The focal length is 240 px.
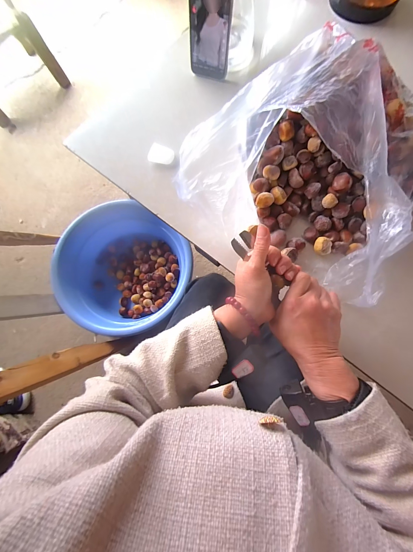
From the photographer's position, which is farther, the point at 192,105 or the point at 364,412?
the point at 192,105

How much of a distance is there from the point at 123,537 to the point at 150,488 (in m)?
0.029

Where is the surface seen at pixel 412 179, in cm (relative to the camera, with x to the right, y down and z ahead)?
(29.6, -13.8, 34.5)

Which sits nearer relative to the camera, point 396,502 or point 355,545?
point 355,545

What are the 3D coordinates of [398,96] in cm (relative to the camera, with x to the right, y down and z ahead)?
(27.6, -25.7, 34.5)

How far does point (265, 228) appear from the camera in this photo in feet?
1.011

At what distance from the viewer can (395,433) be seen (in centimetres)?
25.2

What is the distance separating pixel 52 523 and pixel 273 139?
0.476m

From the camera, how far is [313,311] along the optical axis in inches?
11.79

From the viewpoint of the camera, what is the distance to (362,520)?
20.1 cm

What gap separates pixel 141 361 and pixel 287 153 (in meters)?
0.388

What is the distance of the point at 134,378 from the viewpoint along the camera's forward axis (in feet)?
0.991

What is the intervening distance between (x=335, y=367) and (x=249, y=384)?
0.831 feet

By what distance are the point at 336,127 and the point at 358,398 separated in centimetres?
31.1

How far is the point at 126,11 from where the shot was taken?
1448mm

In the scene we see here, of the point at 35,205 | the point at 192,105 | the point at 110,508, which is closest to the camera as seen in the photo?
the point at 110,508

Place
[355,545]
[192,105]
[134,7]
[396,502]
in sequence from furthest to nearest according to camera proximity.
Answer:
[134,7] > [192,105] > [396,502] > [355,545]

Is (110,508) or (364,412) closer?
(110,508)

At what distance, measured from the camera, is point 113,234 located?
710 millimetres

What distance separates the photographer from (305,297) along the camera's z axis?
0.305 metres

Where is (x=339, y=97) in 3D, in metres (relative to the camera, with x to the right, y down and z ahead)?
(0.153, -0.205, 0.276)

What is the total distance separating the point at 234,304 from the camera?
31.2 cm

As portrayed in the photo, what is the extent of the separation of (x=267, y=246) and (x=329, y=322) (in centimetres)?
12.4
